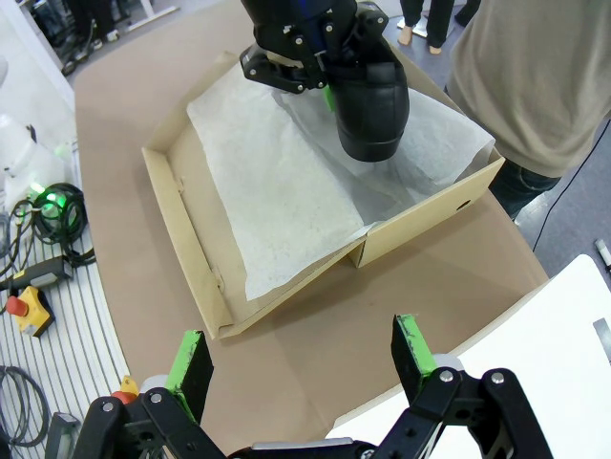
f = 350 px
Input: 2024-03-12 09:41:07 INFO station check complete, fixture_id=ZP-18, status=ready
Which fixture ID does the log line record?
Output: The log line records the fixture ID ZP-18.
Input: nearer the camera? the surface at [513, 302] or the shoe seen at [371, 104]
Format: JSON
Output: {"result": "shoe seen at [371, 104]"}
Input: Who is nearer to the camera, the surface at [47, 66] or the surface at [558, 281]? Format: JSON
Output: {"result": "surface at [558, 281]"}
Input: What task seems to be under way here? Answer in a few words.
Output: Packing or unpacking a box
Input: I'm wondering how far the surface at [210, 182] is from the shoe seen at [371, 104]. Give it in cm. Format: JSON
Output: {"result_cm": 30.1}
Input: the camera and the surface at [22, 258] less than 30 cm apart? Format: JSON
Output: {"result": false}
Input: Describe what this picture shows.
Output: A black robot arm reaches over an open cardboard box lined with white paper on a brown-covered table, with another gripper in the foreground and people standing nearby.
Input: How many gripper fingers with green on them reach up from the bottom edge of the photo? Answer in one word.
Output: Two
